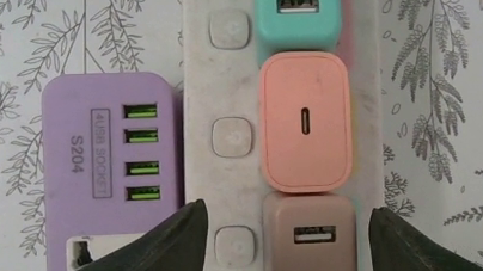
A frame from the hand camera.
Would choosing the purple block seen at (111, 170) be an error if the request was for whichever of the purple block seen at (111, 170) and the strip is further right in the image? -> Yes.
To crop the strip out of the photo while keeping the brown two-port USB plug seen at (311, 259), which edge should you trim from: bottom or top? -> Top.
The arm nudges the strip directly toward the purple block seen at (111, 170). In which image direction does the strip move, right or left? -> Left.
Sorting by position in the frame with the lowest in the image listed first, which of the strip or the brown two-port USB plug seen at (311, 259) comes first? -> The brown two-port USB plug.
